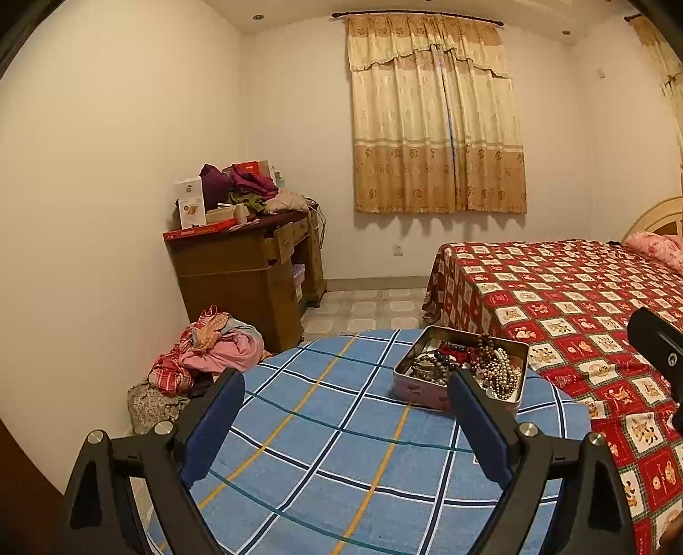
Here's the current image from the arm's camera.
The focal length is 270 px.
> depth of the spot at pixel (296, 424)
13.8 in
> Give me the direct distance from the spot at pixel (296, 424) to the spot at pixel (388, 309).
69.1 in
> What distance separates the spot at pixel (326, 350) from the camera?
20.6 in
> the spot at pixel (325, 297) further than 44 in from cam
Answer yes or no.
Yes
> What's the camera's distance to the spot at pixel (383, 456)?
11.3 in
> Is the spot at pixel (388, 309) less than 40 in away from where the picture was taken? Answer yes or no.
No
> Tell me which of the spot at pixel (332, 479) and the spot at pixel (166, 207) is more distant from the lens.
The spot at pixel (166, 207)
